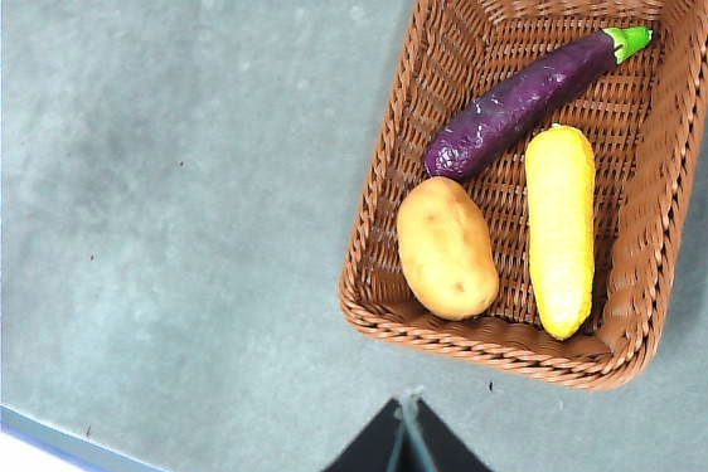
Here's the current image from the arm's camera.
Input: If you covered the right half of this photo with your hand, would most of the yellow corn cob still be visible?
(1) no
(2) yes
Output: 1
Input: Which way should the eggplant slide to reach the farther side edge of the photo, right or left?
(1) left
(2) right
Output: 1
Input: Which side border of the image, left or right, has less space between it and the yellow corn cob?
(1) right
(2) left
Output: 1
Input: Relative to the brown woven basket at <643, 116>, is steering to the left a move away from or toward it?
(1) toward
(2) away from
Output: 2
